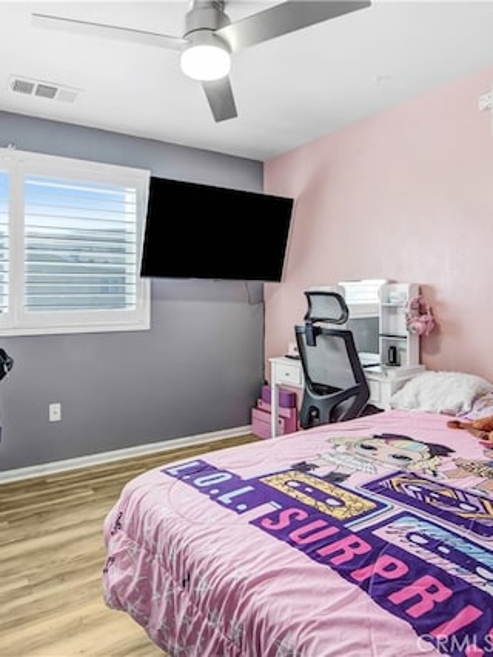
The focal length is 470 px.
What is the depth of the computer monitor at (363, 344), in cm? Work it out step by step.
Edges: (364, 317), (366, 366)
Actual size ~ 34.0 cm
Size in pixels = sqrt((366 - 364)**2 + (366 - 317)**2) = 49 px
Distance = focal length * actual size / size in pixels = 470 * 34.0 / 49 = 326.1 cm
